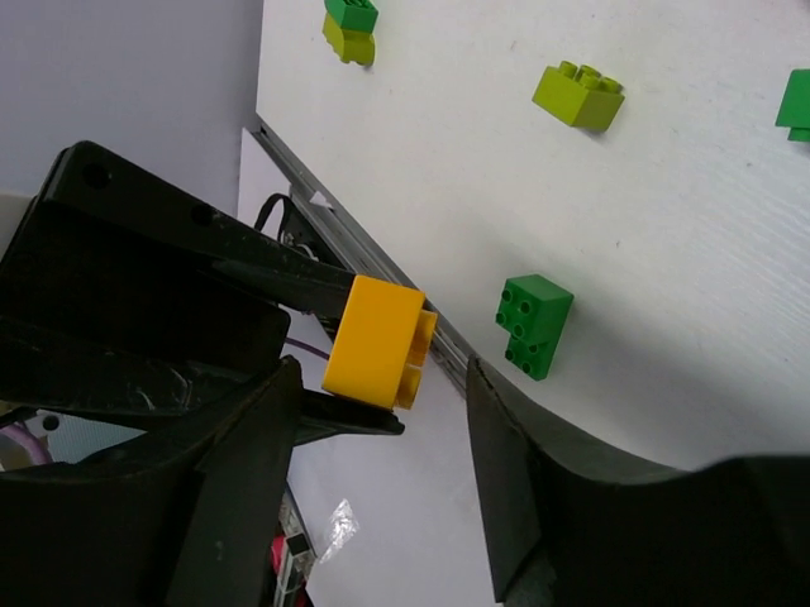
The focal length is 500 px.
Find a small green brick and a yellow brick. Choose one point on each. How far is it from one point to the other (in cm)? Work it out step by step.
Small green brick: pixel (358, 19), depth: about 42.3 cm
Yellow brick: pixel (381, 347), depth: about 13.2 cm
Offset across the image: about 26.3 cm
Depth offset = 42.3 - 13.2 = 29.1 cm
Straight-line distance = sqrt(offset across the image^2 + depth offset^2) = sqrt(26.3^2 + 29.1^2) = 39.2 cm
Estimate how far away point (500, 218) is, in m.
0.345
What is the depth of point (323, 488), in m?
0.704
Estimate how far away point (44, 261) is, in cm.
15.1
